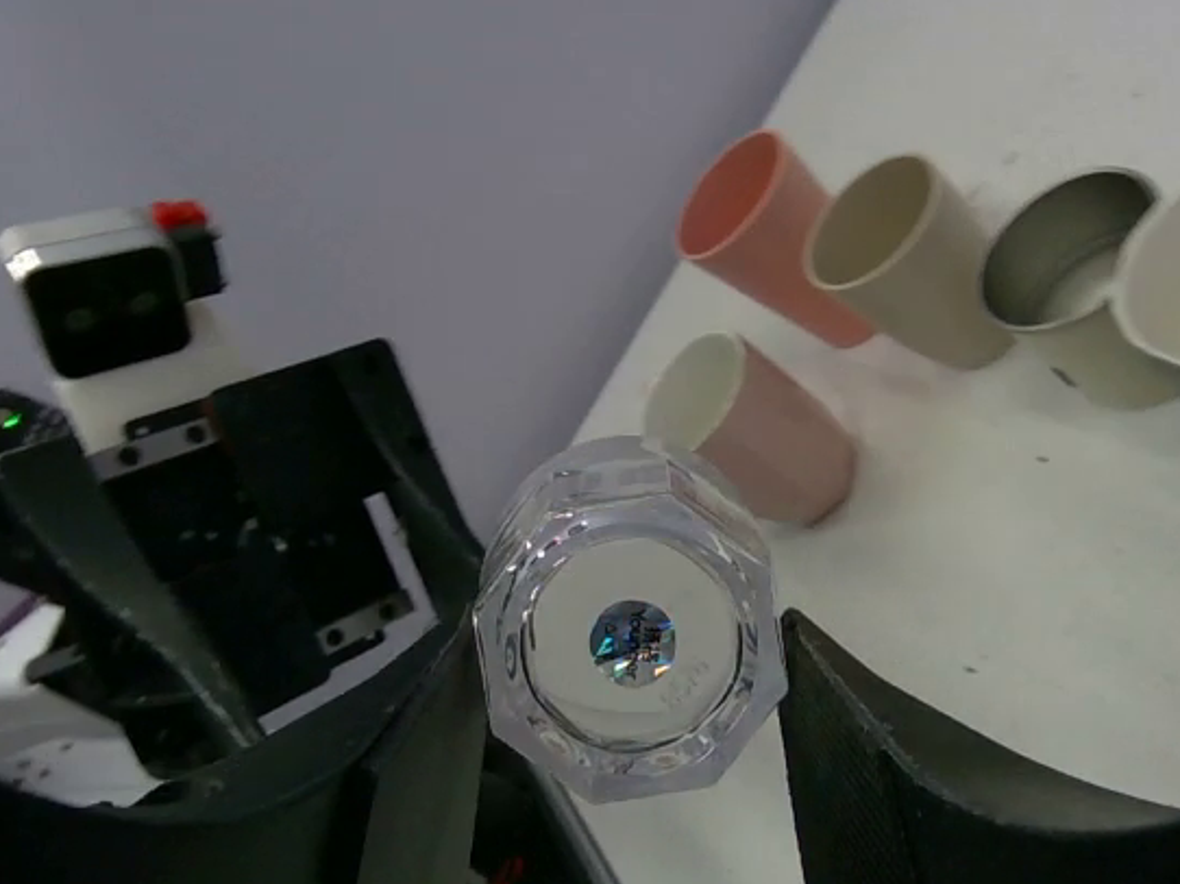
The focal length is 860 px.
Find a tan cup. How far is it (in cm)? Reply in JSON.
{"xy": [919, 290], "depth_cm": 40.5}
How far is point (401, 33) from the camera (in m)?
0.658
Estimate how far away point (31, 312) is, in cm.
23.8
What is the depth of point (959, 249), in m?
0.398
